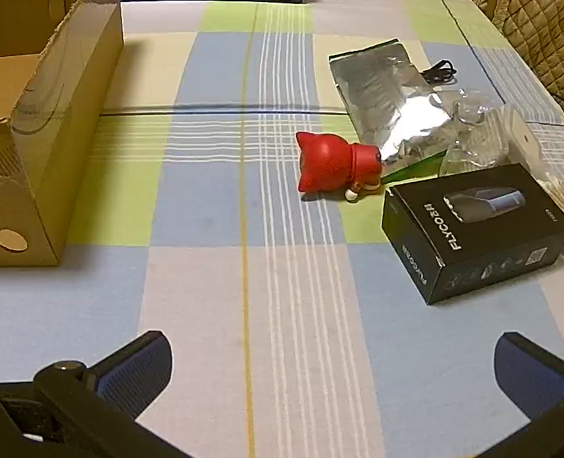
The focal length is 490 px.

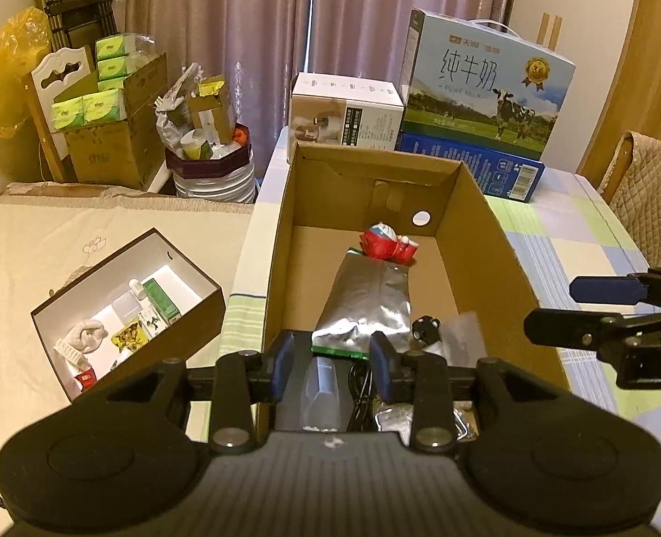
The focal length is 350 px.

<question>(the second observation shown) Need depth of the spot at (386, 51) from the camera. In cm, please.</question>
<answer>129.0 centimetres.</answer>
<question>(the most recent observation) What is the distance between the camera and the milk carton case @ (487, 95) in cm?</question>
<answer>45.9 centimetres.</answer>
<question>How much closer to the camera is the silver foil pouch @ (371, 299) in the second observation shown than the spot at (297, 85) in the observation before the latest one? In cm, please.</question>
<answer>18.3 centimetres.</answer>
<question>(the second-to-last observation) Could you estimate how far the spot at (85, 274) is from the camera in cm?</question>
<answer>33.7 centimetres.</answer>
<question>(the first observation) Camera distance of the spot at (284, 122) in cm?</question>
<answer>46.1 centimetres.</answer>
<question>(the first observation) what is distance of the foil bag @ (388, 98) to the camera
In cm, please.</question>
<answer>44.4 centimetres.</answer>
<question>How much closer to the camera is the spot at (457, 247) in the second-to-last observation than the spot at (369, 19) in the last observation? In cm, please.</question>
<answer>85.7 centimetres.</answer>
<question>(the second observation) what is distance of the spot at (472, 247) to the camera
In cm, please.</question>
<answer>37.3 centimetres.</answer>
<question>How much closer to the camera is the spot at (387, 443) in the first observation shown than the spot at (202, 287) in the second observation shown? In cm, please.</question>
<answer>37.1 centimetres.</answer>
